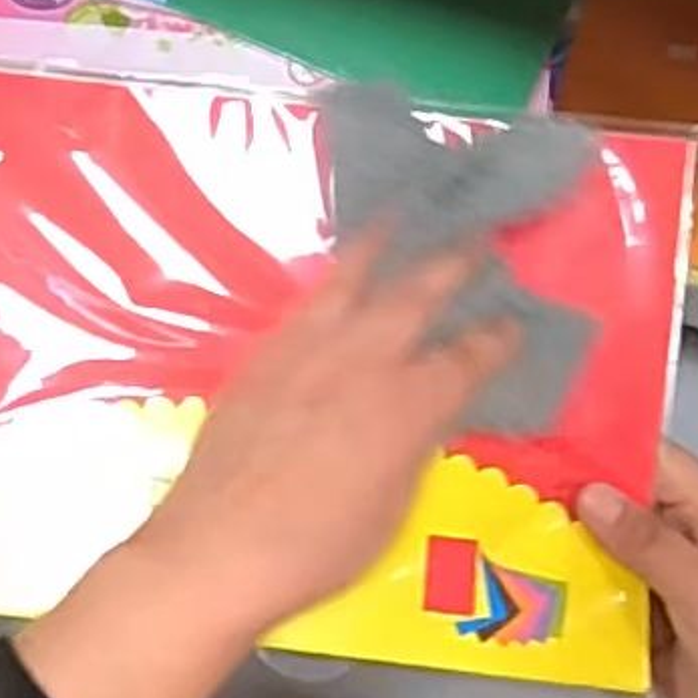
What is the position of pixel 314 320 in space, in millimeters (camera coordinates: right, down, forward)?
(-13, -10, 407)

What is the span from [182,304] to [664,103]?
0.492 metres

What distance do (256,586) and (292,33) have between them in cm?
44.2

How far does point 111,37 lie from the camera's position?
2.143ft

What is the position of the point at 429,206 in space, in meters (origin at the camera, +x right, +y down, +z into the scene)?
(0.030, -0.054, 0.424)

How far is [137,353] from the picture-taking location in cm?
45.3

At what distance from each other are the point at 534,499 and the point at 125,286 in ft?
0.598

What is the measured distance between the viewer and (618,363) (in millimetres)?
452

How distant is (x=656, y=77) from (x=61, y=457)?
0.553 metres

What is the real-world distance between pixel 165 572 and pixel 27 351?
0.424 ft

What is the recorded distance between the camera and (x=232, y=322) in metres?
0.461

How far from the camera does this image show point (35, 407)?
0.444 metres

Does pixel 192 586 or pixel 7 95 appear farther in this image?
pixel 7 95

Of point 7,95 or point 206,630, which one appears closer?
point 206,630

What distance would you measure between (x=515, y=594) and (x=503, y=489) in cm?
3.9

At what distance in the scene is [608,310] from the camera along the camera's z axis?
449 millimetres

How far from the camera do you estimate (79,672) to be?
0.348m

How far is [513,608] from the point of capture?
0.446m

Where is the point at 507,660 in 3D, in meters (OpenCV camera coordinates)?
(0.059, 0.116, 0.446)

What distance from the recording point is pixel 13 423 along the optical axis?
0.442 metres
